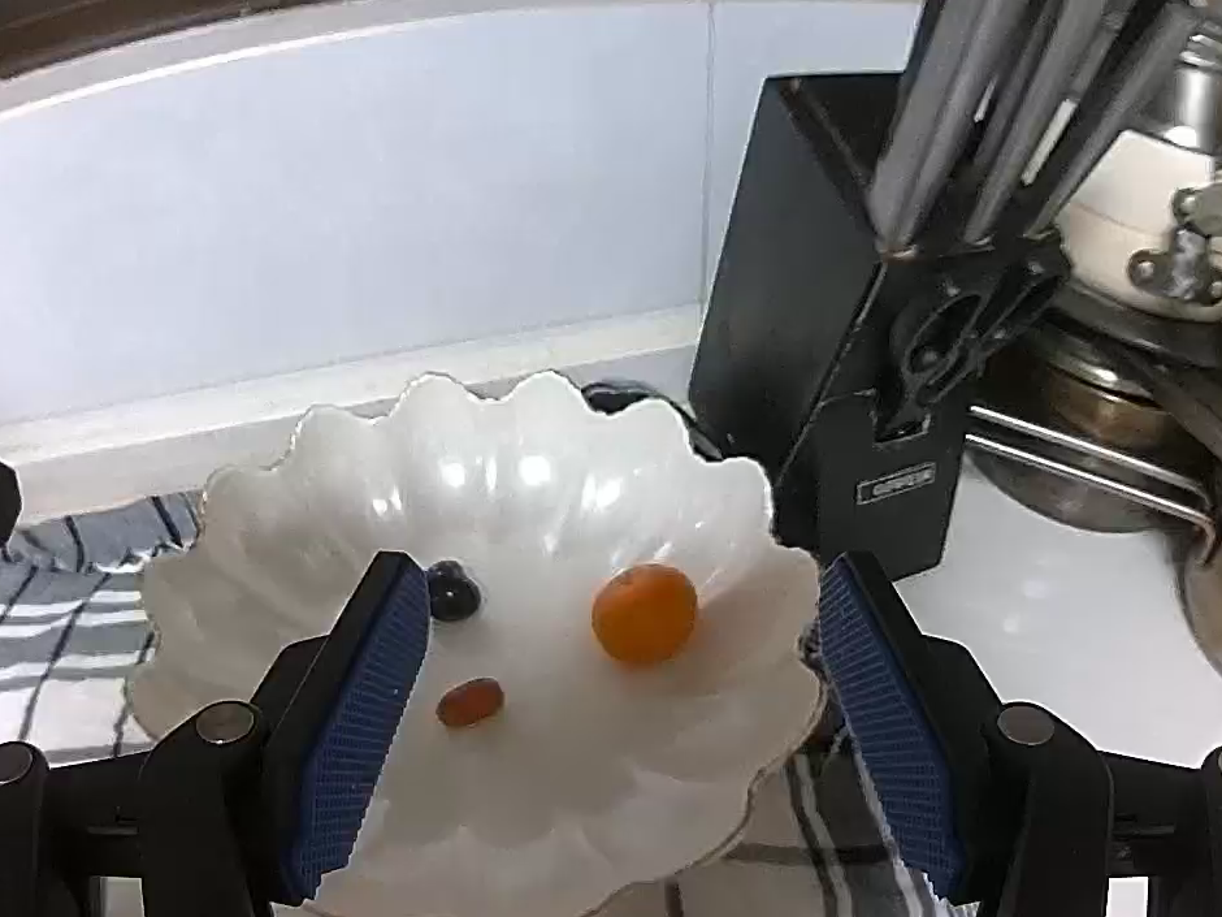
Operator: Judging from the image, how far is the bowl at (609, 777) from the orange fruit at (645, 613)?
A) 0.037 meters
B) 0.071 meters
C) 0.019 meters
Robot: B
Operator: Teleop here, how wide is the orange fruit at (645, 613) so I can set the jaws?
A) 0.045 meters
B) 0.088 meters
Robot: A
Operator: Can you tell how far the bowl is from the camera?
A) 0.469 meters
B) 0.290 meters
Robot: B
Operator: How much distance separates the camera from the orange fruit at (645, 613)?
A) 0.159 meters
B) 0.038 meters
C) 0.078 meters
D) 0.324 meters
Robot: D
